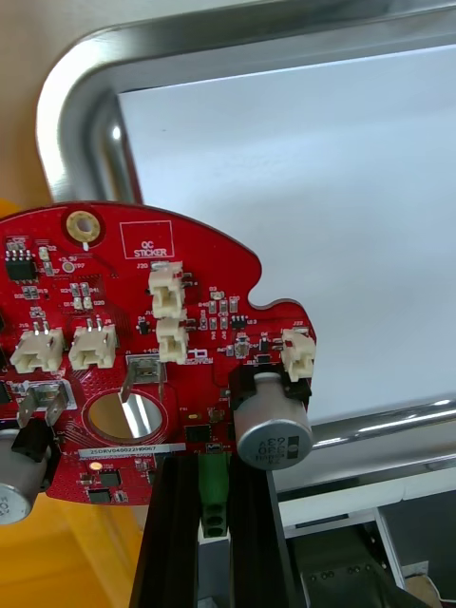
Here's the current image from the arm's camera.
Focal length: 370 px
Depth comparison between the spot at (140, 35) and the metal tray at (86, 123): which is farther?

The metal tray at (86, 123).

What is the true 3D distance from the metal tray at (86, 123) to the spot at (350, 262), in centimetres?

Roughly 14.5 cm.

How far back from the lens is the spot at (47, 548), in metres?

Roughly 0.272 m.

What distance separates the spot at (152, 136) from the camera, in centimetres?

Roughly 16.7 cm.

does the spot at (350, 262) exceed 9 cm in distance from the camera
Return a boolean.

True

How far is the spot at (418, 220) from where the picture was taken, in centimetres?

Roughly 19.6 cm.

